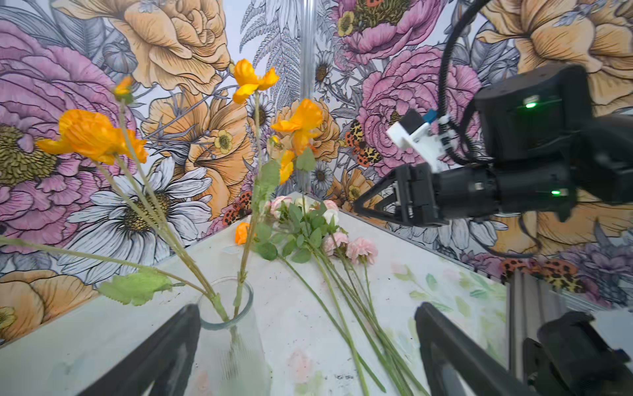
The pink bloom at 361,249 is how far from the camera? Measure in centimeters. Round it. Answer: I'd say 55 cm.
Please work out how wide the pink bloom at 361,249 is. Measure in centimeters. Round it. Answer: I'd estimate 8 cm.
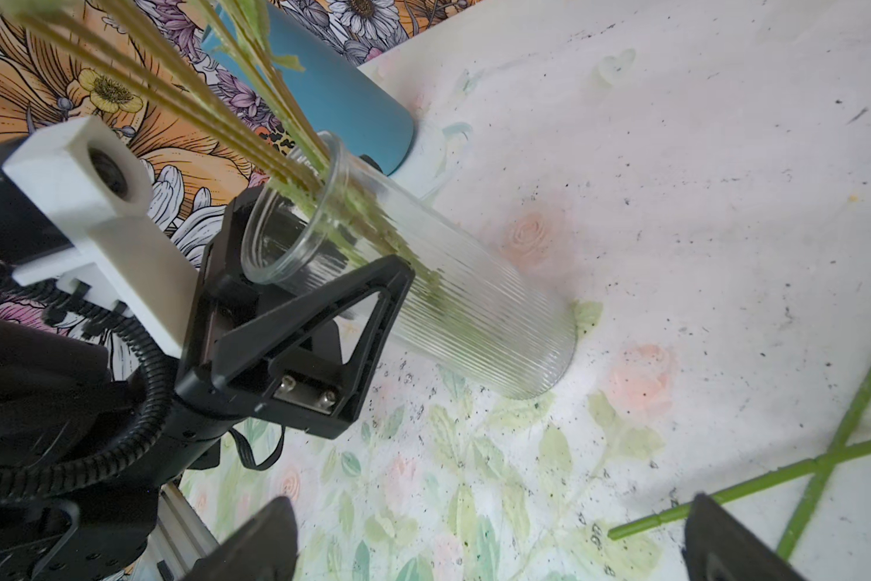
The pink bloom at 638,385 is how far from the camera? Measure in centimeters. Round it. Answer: I'd say 25 cm.
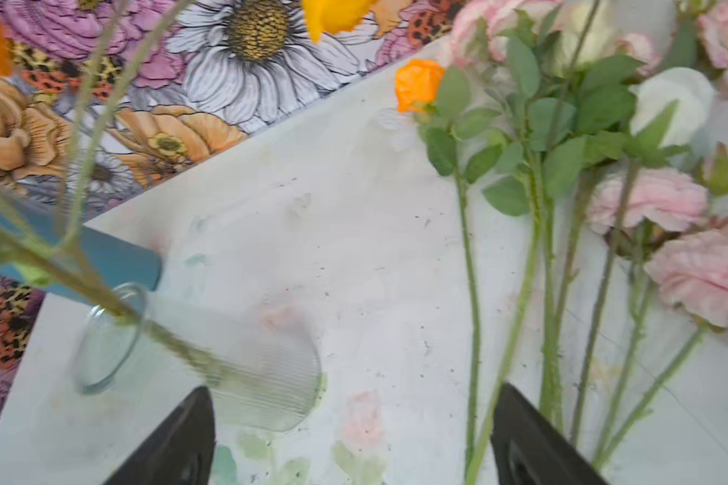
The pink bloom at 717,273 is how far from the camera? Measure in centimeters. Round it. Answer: I'd say 23 cm.
